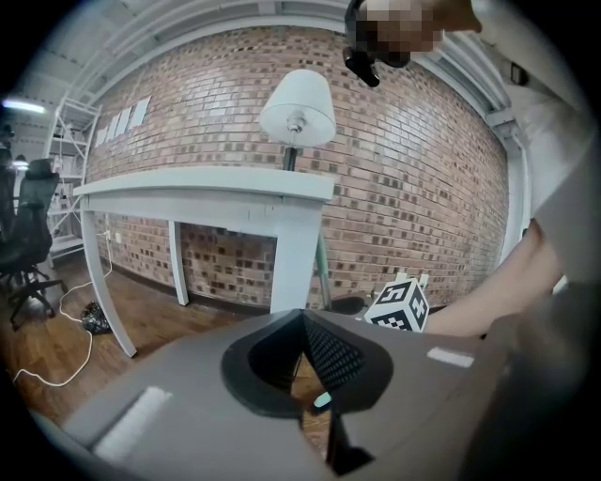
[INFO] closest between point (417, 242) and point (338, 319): Point (338, 319).
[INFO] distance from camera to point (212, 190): 0.158 meters.
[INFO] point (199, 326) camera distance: 0.671 meters.
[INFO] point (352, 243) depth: 0.805 meters.
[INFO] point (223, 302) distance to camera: 0.847 meters.
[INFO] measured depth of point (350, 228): 0.787 meters.
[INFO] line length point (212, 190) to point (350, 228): 0.746 meters.
